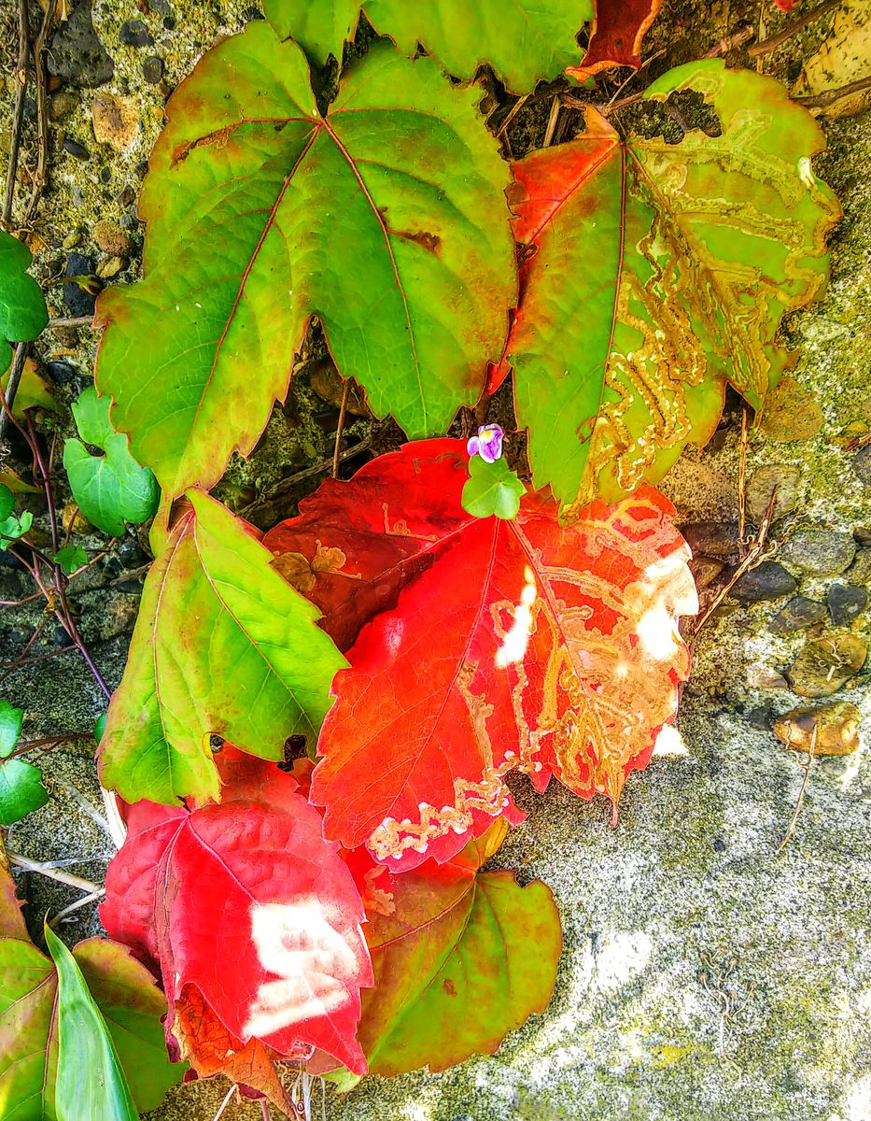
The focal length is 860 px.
The real-world width of the yellow-green leaf @ (213, 661) is close to 6cm.
A grasp on the red leaf @ (492, 655) requires a jaw opening of about 11cm.
Looking through the camera, the red leaf @ (492, 655) is about 20cm away.
Physically, the small round stone @ (826, 665) is about 2cm in length.
Ranking the yellow-green leaf @ (213, 661) and the embedded pebble @ (825, 725) by depth, the farther comes out as the embedded pebble.
